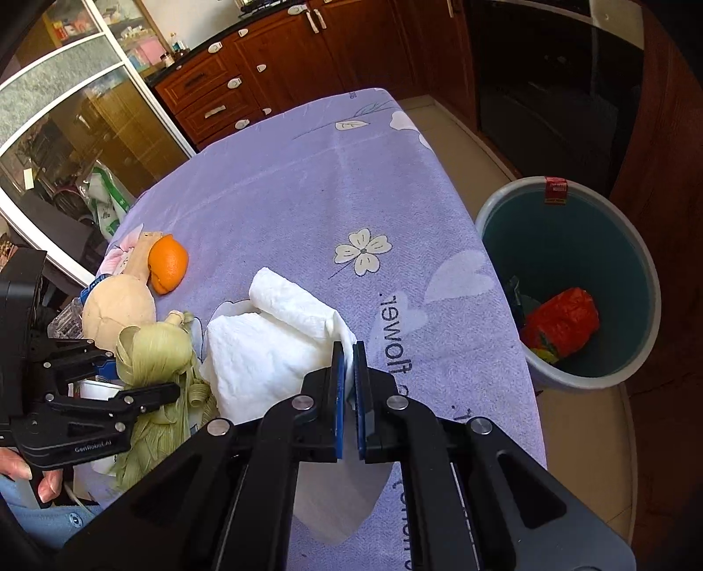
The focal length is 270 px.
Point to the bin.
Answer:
(633, 246)

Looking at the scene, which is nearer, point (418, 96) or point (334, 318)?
point (334, 318)

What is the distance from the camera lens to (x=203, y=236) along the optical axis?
27.3 centimetres

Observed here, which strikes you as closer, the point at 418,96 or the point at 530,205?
the point at 530,205

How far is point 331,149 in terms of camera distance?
10.99 inches

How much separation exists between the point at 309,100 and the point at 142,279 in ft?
3.992

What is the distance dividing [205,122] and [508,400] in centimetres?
152.1

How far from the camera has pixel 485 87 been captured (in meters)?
0.601

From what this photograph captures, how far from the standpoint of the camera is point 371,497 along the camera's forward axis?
106mm

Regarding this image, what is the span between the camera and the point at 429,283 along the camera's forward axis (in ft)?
0.537

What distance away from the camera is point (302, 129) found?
0.337m

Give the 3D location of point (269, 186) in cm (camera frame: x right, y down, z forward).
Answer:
(-8.7, -10.7, 27.8)

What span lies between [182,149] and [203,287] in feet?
4.391

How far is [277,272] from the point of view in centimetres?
20.8

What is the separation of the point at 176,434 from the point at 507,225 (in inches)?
15.24

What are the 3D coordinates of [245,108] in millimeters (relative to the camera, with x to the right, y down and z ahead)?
(-503, -858, 1055)

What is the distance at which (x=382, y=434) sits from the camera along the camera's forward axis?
0.069m

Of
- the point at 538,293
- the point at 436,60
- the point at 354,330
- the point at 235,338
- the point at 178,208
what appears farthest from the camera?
the point at 436,60
